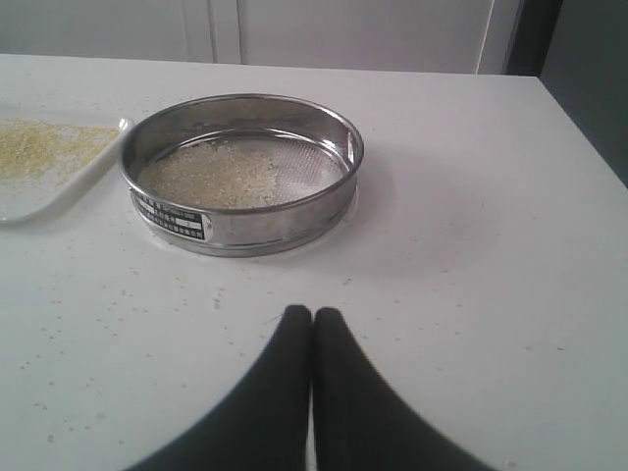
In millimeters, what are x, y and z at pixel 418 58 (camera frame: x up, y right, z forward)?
(259, 178, 820)

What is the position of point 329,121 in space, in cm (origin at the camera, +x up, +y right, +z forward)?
(9.1, 1.6, 48.4)

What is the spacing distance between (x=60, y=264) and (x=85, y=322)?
0.068 meters

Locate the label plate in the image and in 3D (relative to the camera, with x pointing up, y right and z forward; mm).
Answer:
(174,217), at (-4, -101, 354)

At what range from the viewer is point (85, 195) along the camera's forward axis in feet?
1.416

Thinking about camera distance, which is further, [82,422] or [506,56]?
[506,56]

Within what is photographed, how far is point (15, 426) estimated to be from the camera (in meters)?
0.258

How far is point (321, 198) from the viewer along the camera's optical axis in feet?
1.169

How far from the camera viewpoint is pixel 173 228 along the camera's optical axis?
36.3 cm

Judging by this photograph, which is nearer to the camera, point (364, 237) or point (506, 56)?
point (364, 237)

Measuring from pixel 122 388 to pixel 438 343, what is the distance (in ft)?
0.619

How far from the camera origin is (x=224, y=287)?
0.340m

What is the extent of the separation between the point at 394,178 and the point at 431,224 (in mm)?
74

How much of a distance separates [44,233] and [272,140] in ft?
0.740

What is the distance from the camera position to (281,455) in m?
0.060

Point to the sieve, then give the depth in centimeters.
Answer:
[284, 223], 35.3 centimeters

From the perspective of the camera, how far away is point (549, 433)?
0.256 m

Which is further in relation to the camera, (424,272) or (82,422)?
(424,272)

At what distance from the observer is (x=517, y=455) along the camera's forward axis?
0.810 feet
